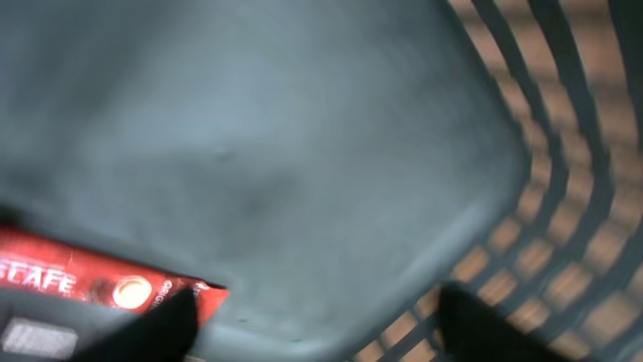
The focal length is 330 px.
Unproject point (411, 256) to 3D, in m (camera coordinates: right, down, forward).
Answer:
(0.065, 0.055, 0.238)

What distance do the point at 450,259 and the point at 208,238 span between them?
6.85 inches

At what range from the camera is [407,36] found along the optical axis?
16.0 centimetres

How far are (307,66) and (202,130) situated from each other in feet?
0.19

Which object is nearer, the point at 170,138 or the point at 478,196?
the point at 170,138

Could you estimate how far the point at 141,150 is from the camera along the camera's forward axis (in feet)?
0.47

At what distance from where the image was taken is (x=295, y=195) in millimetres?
184

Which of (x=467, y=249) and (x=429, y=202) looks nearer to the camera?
(x=429, y=202)

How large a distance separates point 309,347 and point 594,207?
0.21 m

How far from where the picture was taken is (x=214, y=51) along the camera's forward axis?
13.7 cm

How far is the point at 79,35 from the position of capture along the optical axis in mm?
119

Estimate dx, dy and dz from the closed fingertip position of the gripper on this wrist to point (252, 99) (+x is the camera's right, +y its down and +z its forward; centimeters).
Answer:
(-3.1, -7.2, 5.6)

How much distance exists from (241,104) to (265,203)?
56 millimetres

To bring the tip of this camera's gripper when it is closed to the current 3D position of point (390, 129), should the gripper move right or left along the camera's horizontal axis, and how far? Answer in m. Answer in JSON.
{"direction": "right", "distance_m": 0.039}

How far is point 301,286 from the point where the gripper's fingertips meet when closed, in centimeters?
12.9

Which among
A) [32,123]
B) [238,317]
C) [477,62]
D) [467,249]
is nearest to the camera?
[32,123]

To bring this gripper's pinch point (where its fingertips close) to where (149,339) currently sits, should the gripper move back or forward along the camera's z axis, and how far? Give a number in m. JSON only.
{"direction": "back", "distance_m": 0.032}

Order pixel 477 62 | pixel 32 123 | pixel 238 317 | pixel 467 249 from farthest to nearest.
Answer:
pixel 467 249
pixel 238 317
pixel 477 62
pixel 32 123

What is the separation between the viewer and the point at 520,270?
217 millimetres

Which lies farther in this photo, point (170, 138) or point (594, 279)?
point (594, 279)

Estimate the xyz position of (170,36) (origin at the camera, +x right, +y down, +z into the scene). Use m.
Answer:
(-0.060, -0.058, 0.129)

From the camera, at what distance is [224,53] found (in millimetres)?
138

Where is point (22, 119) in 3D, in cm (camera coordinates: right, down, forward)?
(-11.6, -2.4, 12.4)

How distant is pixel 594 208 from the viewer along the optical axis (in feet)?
0.64

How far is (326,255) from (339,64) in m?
0.12

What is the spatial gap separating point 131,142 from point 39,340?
4.59 inches

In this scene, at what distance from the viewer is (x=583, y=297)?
19.3 centimetres
